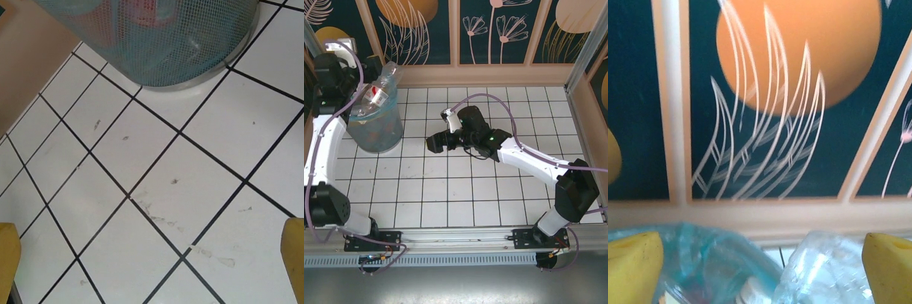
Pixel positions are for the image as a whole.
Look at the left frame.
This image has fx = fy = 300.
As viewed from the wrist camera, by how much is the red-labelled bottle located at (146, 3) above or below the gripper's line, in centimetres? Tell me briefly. Nudge it 5.4 cm up.
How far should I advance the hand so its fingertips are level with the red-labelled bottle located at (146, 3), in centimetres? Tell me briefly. Roughly 22.2 cm ahead of the tips.
